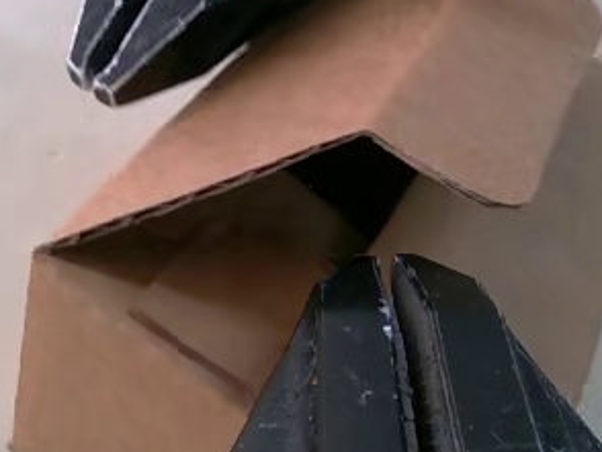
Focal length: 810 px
### Estimate the distance from the camera to pixel (44, 315). Tell me briefly.
Depth: 108 mm.

### I'd like the distance from the camera to pixel (142, 348). Tell me briefly.
Approximately 97 mm.

### Give me the range from the camera to pixel (78, 293). Tell me briefly.
Pixel (78, 293) sits about 101 mm away.

### Work out how far pixel (156, 375) is from pixel (248, 23). Tell me briefly.
My estimate is 51 mm.

### Could you estimate how far pixel (248, 23) is from the camera? Tell me briefly.
It's roughly 115 mm from the lens.

### Tell me the distance from the viewpoint to pixel (365, 68). Tell me briefly.
97 mm, roughly.

